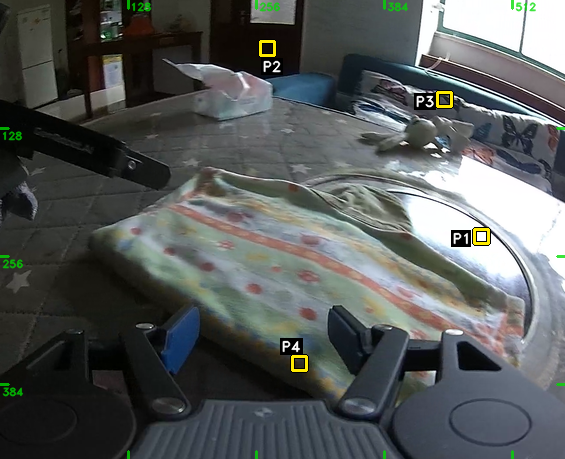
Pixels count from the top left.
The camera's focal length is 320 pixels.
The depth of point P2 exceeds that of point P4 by 195 cm.
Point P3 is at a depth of 143 cm.
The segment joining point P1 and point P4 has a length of 26 cm.
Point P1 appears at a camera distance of 30 cm.
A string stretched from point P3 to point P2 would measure 132 cm.
